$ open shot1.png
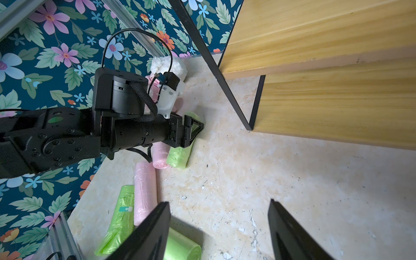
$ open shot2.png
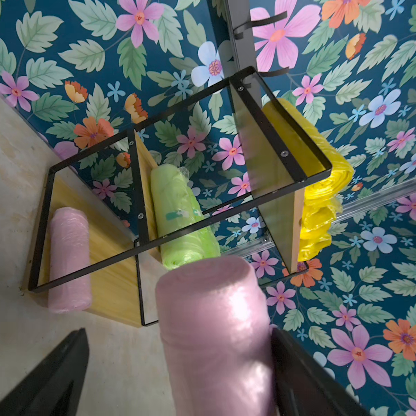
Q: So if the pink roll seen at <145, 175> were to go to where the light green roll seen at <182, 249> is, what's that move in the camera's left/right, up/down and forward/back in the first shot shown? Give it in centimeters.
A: 12.1 to the right, 7.7 down, 12.3 back
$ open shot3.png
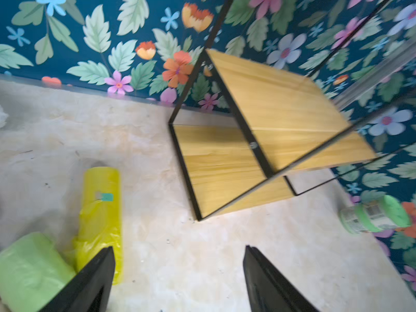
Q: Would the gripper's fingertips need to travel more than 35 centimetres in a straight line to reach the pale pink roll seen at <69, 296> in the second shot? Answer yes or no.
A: No.
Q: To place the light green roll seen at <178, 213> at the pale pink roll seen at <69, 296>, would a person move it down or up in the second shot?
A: down
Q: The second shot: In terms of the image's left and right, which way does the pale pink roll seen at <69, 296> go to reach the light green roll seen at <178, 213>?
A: right
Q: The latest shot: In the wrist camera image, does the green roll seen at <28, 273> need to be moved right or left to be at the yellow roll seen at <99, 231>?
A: right
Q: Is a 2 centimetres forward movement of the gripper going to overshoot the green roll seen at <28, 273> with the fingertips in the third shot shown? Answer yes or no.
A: No.
